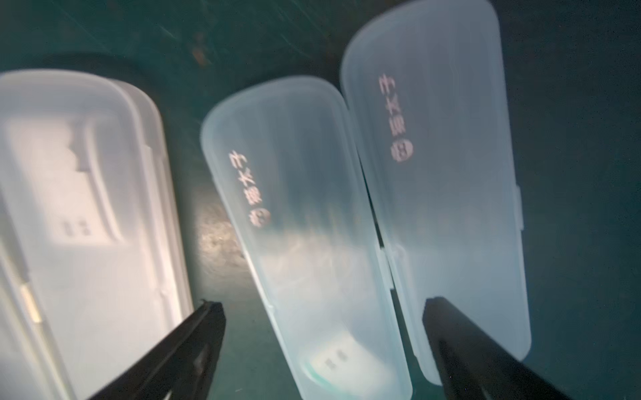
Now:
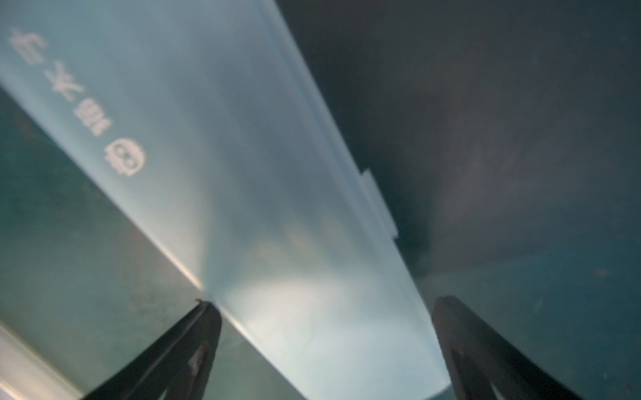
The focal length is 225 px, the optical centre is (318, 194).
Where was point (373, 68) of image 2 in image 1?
[530, 147]
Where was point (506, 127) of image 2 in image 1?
[585, 198]
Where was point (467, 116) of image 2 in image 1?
[568, 186]
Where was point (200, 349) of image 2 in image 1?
on the gripper
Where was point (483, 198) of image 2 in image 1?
[563, 237]
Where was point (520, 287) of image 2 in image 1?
[568, 305]
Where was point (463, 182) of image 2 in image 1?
[555, 223]
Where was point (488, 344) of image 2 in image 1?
on the gripper
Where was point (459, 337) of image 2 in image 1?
on the gripper
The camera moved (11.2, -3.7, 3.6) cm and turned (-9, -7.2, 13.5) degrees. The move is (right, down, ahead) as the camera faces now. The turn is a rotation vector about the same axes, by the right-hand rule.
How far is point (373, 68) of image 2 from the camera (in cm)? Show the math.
In image 1: (530, 147)
Lens distortion: small, but non-square pixels can throw off triangulation
Depth by eye ≈ 7.4 cm
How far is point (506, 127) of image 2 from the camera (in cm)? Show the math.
In image 1: (585, 198)
Lens distortion: small
Corrected for the turn = (585, 198) rotated by (9, 7.2, -13.5) degrees = (665, 79)
Shift in x = 665 − 506 = 159 px
Pixels from centre = 665 − 318 = 347 px
Depth = (focal length × move right − pixels from centre × move ahead) ÷ shift = (225 × 11.2 − 347 × 3.6) ÷ 159 = (2520 − 1249.2) ÷ 159 = 1270.8 ÷ 159 = 8.0 cm
